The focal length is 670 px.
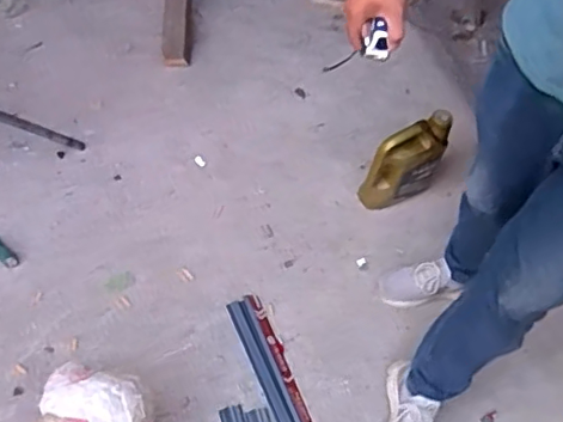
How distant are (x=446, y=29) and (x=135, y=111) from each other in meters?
1.033

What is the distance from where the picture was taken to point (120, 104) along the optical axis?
5.927 ft

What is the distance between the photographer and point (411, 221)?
66.52 inches

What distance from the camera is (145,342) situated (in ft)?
4.865

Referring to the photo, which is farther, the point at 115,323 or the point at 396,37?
the point at 115,323

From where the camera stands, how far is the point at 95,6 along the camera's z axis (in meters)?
1.961

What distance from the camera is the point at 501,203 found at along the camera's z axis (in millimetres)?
1178

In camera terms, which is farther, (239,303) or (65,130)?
(65,130)

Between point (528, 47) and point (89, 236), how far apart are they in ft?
3.532

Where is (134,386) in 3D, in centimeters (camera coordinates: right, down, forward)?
(-27.4, 32.6, 123.4)

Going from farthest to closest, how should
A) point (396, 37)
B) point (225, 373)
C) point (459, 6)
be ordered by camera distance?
1. point (459, 6)
2. point (225, 373)
3. point (396, 37)

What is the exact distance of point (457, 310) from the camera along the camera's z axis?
4.064 ft

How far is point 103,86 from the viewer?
1826 millimetres

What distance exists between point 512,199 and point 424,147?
0.455m

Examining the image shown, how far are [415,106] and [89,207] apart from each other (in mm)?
947

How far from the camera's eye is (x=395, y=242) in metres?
1.671

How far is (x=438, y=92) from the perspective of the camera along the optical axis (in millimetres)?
1947

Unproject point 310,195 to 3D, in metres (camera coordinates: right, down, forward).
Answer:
(0.074, -0.040, 1.741)

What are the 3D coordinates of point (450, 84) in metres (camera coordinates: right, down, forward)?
(0.491, -0.370, 1.971)

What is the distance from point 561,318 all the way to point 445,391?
404mm

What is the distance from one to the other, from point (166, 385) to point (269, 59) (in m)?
1.014

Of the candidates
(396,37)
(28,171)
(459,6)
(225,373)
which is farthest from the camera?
(459,6)

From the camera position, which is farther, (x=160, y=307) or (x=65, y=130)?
(x=65, y=130)
